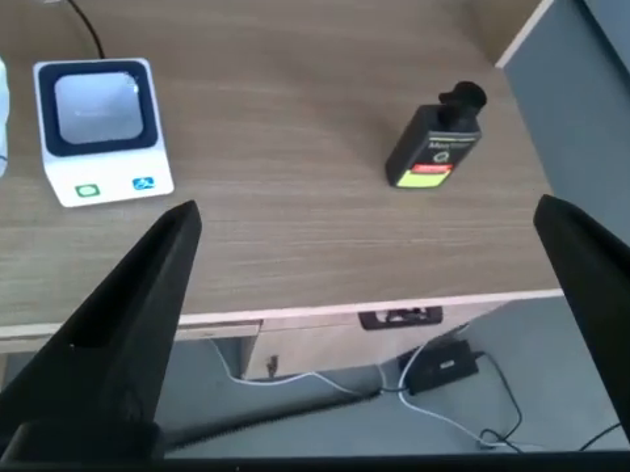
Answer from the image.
**Question:** Let me know the depth of the dark bottle at (435, 142).
**Answer:** about 39.4 centimeters

**Question:** Let me know the depth of pixel (381, 152).
**Answer:** about 49.6 centimeters

**Question:** how much further is pixel (110, 216) than pixel (109, 352) from the cam
**Answer:** about 32.5 centimeters

**Question:** Depth to pixel (592, 438), please.
**Answer:** about 119.6 centimeters

**Question:** How far away from the viewer does pixel (584, 146) sit?
**Answer:** about 164.8 centimeters

